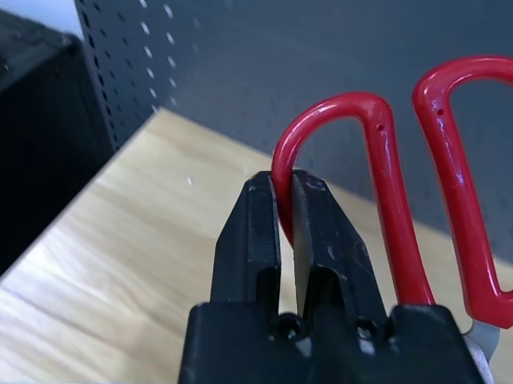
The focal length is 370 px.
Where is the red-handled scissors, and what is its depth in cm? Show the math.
Position in the image: (491, 305)
Opposite edges: (484, 57), (484, 323)
Apparent size = 323 - 57 = 266 px
Actual size: about 7.8 cm
Distance = focal length * actual size / apparent size = 370 * 7.8 / 266 = 10.8 cm
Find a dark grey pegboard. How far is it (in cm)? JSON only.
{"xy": [246, 31], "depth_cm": 26.3}
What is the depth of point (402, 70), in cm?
23.4
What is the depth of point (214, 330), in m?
0.060
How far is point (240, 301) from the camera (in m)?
0.070
